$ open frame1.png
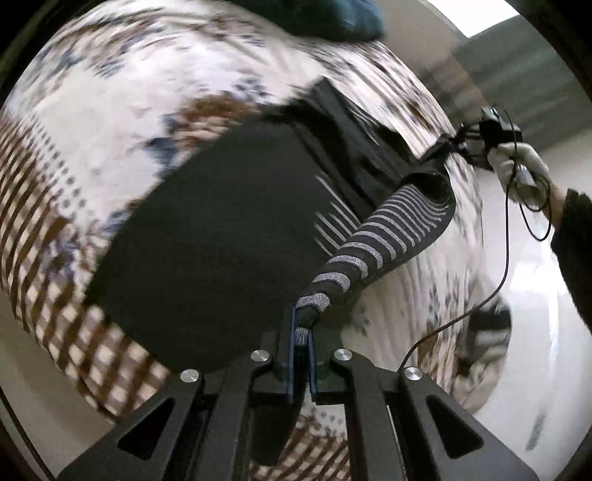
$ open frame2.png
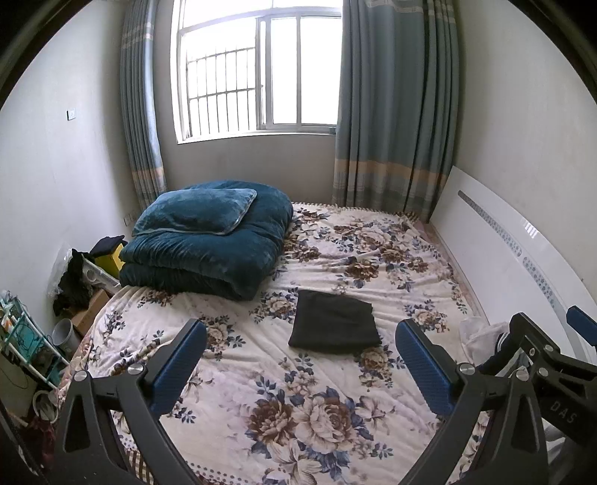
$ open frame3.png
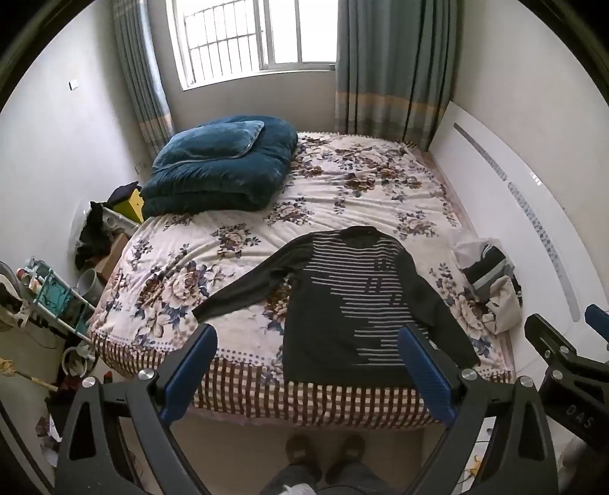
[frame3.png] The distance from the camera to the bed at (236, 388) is 562 millimeters.
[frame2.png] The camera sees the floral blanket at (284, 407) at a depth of 539 millimeters.
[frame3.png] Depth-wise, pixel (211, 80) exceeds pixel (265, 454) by 719 millimeters.
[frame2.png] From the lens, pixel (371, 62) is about 1018 millimeters away.
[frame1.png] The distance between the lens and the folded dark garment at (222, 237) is 241 millimeters.
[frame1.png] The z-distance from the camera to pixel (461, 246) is 563 millimeters.
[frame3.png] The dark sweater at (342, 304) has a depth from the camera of 751 millimeters.
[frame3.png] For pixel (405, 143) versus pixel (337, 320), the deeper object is pixel (405, 143).
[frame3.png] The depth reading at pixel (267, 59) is 1349 millimeters.
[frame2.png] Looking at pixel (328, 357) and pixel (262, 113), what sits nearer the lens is pixel (328, 357).
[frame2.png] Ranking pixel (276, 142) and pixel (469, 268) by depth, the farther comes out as pixel (276, 142).
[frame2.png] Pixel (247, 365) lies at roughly 648 millimeters from the camera.
